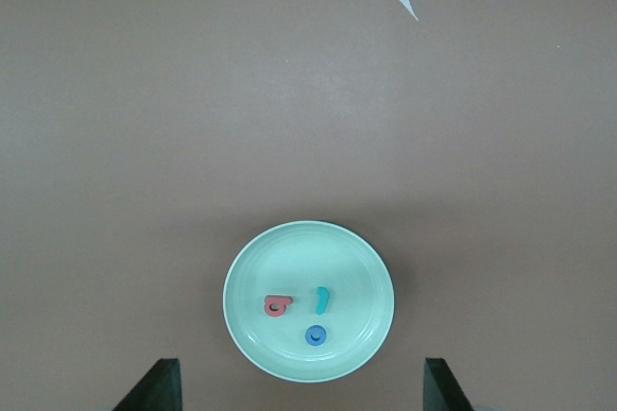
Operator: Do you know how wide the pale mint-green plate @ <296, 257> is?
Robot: 196 mm
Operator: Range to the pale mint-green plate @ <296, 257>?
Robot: 487 mm
